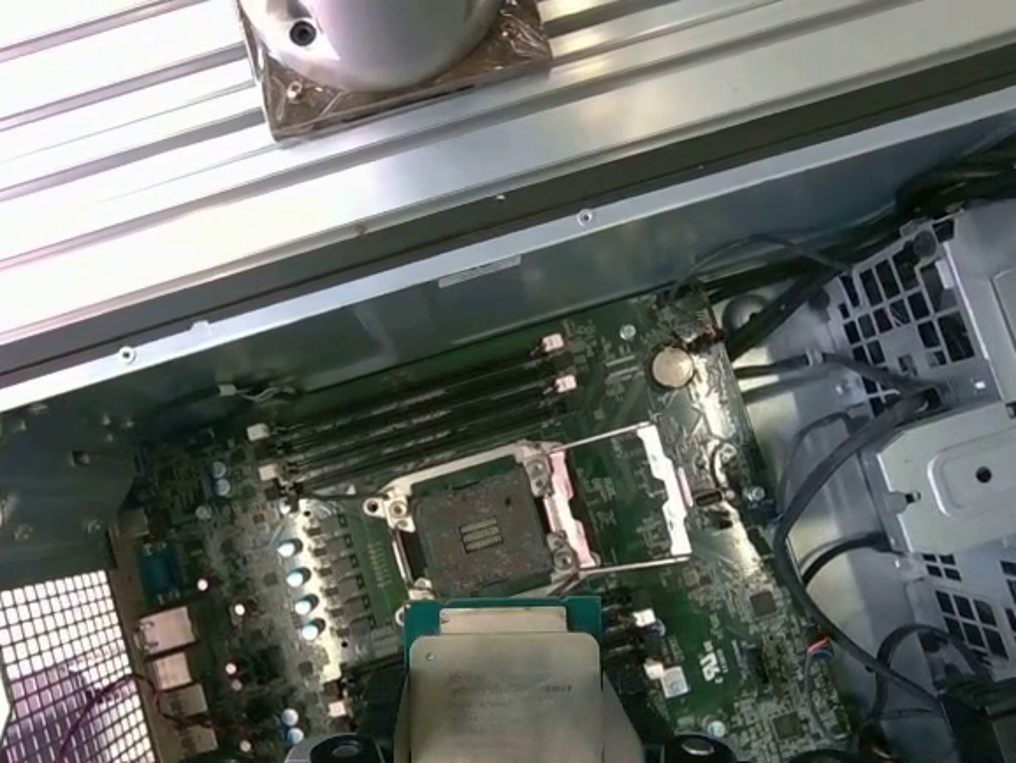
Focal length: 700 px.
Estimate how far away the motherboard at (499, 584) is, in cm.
32.8
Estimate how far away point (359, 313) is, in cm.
24.9
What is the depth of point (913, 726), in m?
0.33
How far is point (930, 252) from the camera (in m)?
0.28
